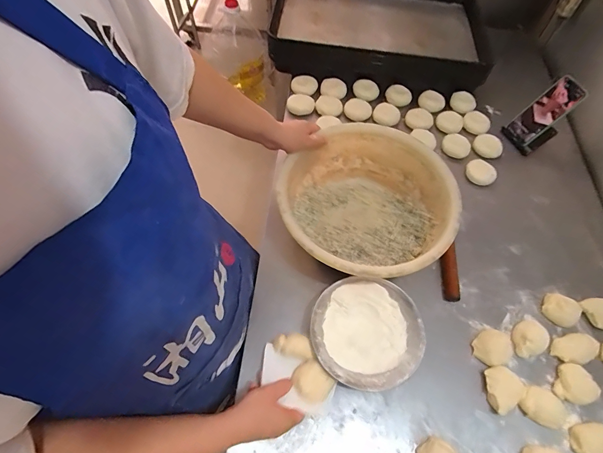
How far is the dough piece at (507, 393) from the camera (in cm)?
55.3
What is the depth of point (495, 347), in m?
0.566
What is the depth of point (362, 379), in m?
0.547
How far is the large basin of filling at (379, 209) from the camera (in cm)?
64.2
